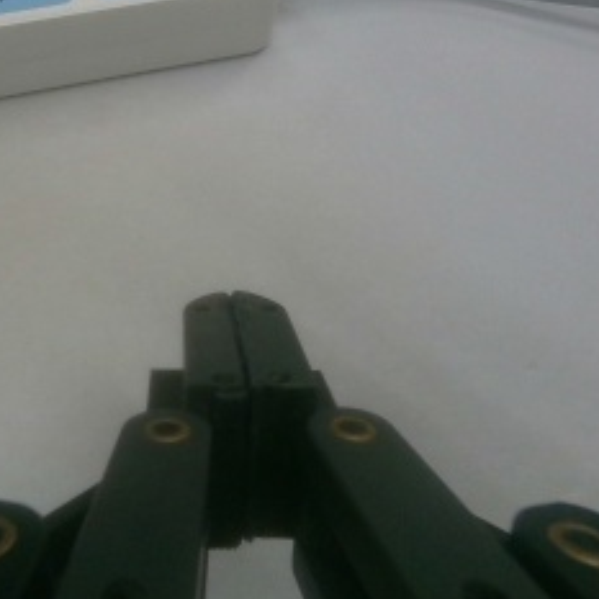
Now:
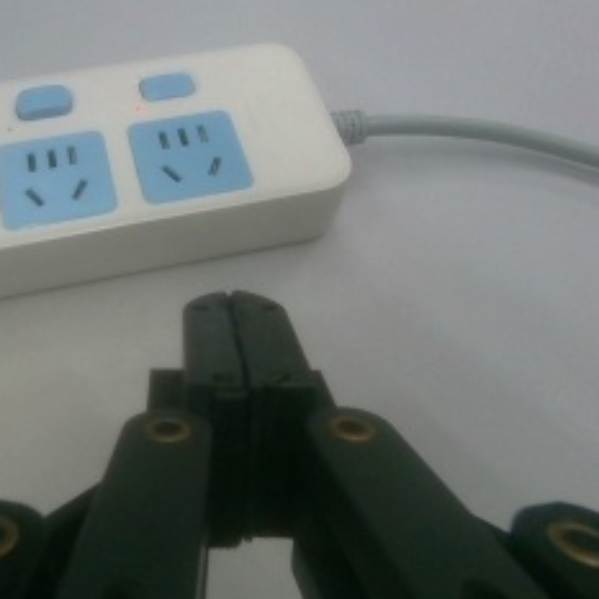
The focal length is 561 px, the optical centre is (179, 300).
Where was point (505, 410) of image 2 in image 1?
[424, 173]
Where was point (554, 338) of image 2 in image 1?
[467, 122]
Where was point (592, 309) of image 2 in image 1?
[500, 102]
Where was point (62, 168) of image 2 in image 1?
out of view
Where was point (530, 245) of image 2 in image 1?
[446, 58]
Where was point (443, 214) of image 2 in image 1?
[369, 37]
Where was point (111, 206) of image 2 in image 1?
out of view
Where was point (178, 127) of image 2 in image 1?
out of view
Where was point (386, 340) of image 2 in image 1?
[319, 126]
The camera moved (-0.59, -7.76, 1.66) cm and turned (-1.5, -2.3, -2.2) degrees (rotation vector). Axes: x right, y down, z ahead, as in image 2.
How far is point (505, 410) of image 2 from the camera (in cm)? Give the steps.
Same point in image 1: (424, 173)
Lens distortion: small
Corrected for the turn = (424, 173) rotated by (1.5, 2.3, 2.2) degrees = (458, 165)
Disparity in y = 165 − 410 = -245 px
Pixels from centre = 165 − 300 = -135 px
Depth = (focal length × move down − pixels from centre × move ahead) / disparity = (561 × (-7.76) − (-135) × 1.66) / (-245) = (-4353.36 − (-224.1)) / (-245) = -4129.26 / (-245) = 16.9 cm
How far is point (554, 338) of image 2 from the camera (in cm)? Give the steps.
Same point in image 1: (467, 122)
Lens distortion: small
Corrected for the turn = (467, 122) rotated by (1.5, 2.3, 2.2) degrees = (506, 114)
Disparity in y = 114 − 338 = -224 px
Pixels from centre = 114 − 300 = -186 px
Depth = (focal length × move down − pixels from centre × move ahead) / disparity = (561 × (-7.76) − (-186) × 1.66) / (-224) = (-4353.36 − (-308.76)) / (-224) = -4044.6 / (-224) = 18.1 cm
